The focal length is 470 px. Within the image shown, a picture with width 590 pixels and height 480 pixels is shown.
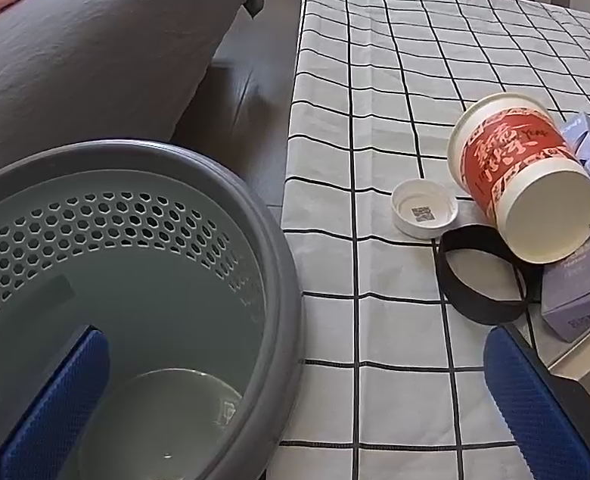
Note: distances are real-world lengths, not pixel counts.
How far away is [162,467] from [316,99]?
344 millimetres

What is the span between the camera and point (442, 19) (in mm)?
466

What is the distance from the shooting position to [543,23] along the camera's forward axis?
1.558 ft

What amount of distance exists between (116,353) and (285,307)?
0.935 ft

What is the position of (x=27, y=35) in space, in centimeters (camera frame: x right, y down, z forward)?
(-29.3, -21.8, 41.1)

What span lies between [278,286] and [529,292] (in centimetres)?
13.5

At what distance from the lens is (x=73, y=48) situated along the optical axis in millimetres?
440

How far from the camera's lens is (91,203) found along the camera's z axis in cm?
31.1

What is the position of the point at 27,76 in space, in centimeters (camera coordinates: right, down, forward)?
(-26.5, -15.8, 38.5)

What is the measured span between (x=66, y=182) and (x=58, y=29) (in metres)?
0.26

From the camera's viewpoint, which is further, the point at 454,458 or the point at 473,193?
the point at 473,193

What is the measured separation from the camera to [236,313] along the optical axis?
328 millimetres

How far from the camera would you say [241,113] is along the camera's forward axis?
45.95 inches

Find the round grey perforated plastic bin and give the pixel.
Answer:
[82, 316]

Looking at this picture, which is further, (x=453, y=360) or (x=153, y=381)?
(x=153, y=381)

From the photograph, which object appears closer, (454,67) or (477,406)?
(477,406)

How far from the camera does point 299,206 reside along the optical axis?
0.27 m

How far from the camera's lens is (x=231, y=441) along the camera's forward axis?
15.9 cm
